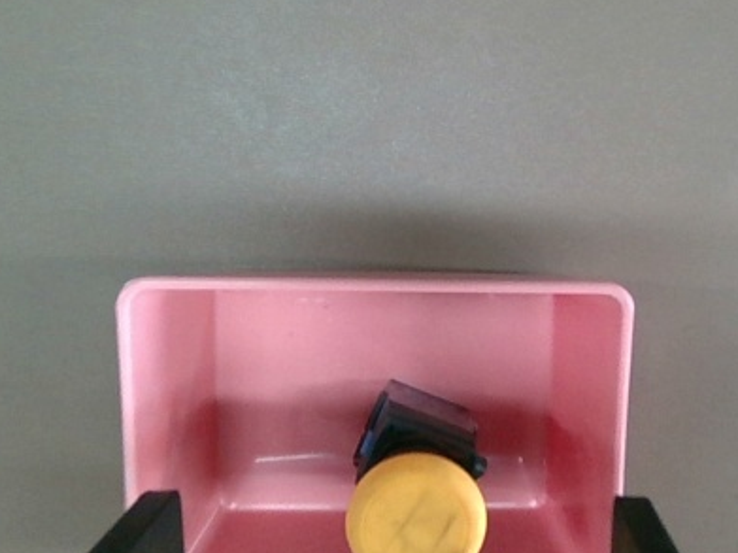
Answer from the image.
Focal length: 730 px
Input: Nearer to camera: the surface at (308, 353), or the surface at (146, 427)?
[a] the surface at (146, 427)
[b] the surface at (308, 353)
Output: [a] the surface at (146, 427)
Input: How far back from the lens is the surface at (302, 342)?
[a] 507 mm
[b] 282 mm
Output: [b] 282 mm
Input: What is the depth value of the surface at (36, 461)?
[a] 181 mm
[b] 476 mm
[c] 112 mm
[d] 294 mm
Output: [d] 294 mm
Input: Tell me the distance between the surface at (308, 353) and the surface at (36, 461).
[a] 57 mm
[b] 111 mm
Output: [b] 111 mm
Input: How far from the surface at (33, 240) is the surface at (302, 342)?
[a] 67 mm
[b] 105 mm
Output: [b] 105 mm
Input: Distance between the surface at (376, 16) and the surface at (146, 427) please
[a] 89 mm
[b] 50 mm
[c] 286 mm
[d] 160 mm
Output: [d] 160 mm
Input: Work out how far the surface at (14, 208) is from the camera's viewpoint.
[a] 476 mm
[b] 808 mm
[c] 280 mm
Output: [c] 280 mm
Input: Is the surface at (33, 240) more than 150 mm from where the picture was taken?
[a] Yes
[b] No
Output: [a] Yes
